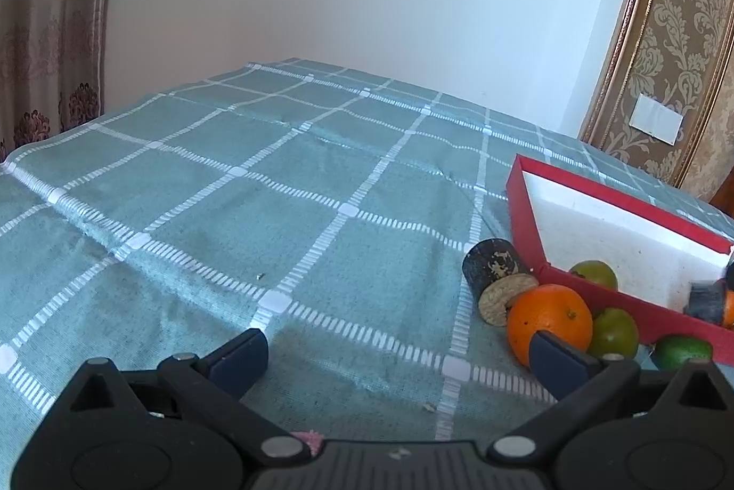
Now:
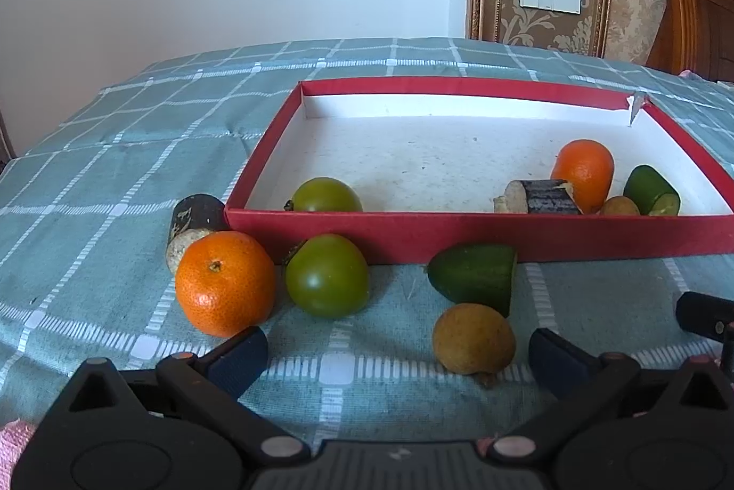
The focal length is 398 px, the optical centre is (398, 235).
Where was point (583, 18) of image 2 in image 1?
[674, 150]
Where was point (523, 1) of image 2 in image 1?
[632, 121]
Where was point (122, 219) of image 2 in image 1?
[358, 223]
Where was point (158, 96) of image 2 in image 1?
[329, 99]
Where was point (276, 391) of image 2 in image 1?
hidden
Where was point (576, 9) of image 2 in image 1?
[671, 140]
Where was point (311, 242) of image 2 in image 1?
[610, 311]
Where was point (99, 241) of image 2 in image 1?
[340, 238]
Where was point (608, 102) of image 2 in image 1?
[716, 245]
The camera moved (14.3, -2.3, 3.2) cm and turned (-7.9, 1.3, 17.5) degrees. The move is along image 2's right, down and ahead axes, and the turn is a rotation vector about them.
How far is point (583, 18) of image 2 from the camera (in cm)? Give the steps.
Match in image 1: (674, 150)
Lens distortion: too large to triangulate
Depth ≈ 77.1 cm
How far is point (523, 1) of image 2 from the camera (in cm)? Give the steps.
Match in image 1: (632, 121)
Lens distortion: too large to triangulate
Depth ≈ 72.3 cm
